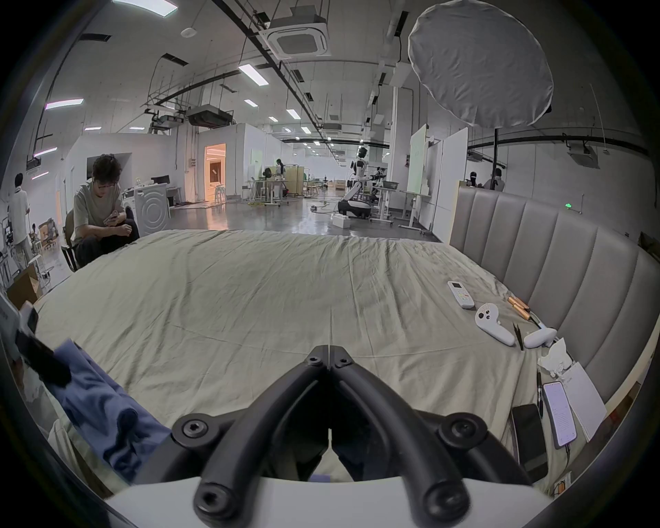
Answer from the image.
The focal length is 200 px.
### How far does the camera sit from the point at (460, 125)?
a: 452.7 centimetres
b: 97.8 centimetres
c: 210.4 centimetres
a

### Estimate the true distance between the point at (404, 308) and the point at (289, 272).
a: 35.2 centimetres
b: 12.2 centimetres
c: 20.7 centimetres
a

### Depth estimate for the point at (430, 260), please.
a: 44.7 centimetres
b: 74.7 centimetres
b

